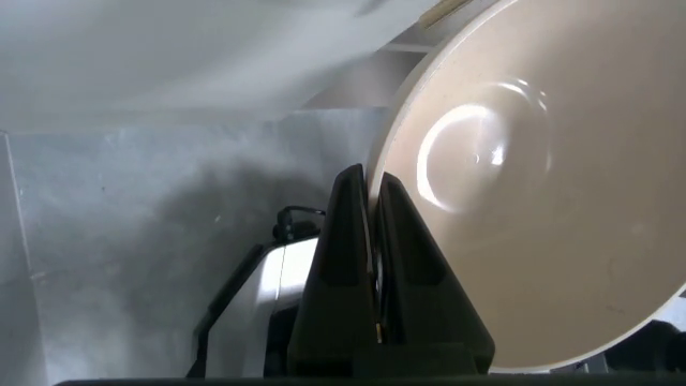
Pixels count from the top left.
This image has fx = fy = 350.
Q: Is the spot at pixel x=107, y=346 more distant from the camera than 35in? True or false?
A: false
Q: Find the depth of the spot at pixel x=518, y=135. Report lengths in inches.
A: 7.1in
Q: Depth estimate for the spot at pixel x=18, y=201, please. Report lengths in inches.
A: 21.5in
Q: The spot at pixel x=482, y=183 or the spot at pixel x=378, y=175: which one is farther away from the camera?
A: the spot at pixel x=482, y=183
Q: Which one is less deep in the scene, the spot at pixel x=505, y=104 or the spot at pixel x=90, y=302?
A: the spot at pixel x=505, y=104
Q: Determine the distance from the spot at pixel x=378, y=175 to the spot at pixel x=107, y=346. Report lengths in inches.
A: 27.9in
